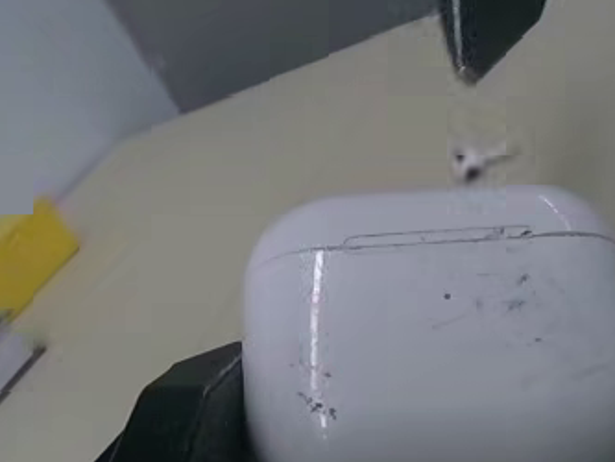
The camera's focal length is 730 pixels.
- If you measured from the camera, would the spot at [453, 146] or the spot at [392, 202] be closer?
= spot at [392, 202]
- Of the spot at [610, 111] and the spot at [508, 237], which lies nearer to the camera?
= spot at [508, 237]
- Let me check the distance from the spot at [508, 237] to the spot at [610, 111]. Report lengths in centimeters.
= 27.7
